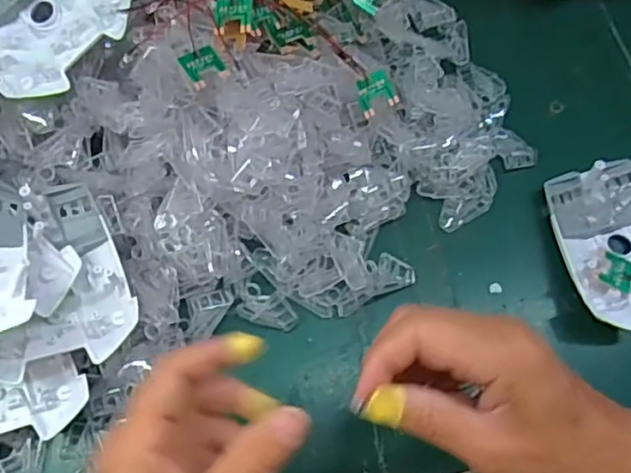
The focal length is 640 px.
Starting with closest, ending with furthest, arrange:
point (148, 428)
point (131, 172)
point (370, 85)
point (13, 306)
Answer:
point (148, 428) < point (13, 306) < point (131, 172) < point (370, 85)

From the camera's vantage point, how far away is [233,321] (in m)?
0.41

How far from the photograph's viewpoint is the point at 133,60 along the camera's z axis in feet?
1.27

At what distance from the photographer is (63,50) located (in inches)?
15.22

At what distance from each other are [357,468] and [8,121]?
0.30 metres

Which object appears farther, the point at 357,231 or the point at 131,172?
the point at 357,231

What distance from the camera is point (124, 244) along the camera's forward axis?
39.3 centimetres

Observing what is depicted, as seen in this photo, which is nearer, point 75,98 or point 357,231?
point 75,98

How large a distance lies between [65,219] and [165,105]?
94mm

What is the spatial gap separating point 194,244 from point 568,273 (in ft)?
0.80

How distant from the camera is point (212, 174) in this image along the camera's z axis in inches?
15.15

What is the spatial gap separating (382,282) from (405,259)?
2.6 centimetres

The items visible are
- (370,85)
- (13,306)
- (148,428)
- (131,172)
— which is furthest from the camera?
(370,85)

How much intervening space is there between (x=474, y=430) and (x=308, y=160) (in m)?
0.20

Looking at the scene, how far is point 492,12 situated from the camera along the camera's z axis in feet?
1.72

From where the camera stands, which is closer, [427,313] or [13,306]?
[427,313]

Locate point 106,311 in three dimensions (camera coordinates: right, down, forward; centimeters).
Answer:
(-12.1, 4.3, 36.2)

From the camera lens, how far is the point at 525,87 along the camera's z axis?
1.614 feet

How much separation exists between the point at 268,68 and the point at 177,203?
10.5 centimetres

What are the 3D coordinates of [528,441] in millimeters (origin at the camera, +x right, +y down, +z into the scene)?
(88, 85, 267)

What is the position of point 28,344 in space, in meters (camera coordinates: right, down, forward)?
(-0.162, 0.061, 0.350)

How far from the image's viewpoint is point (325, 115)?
41.8 cm

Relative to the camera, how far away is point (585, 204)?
0.45 meters
